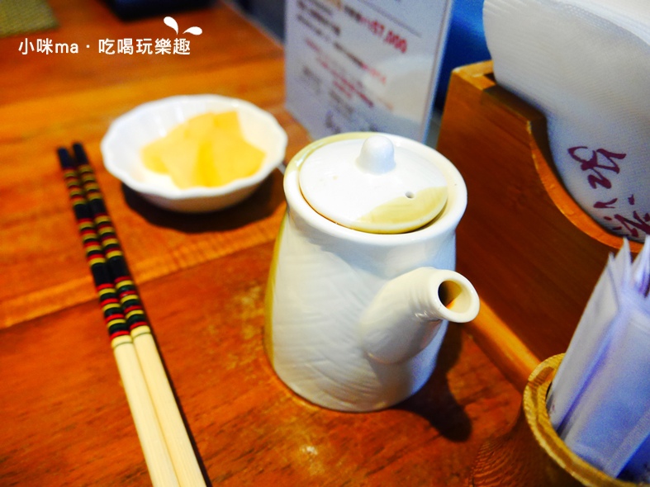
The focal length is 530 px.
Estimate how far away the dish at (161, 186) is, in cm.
26.9
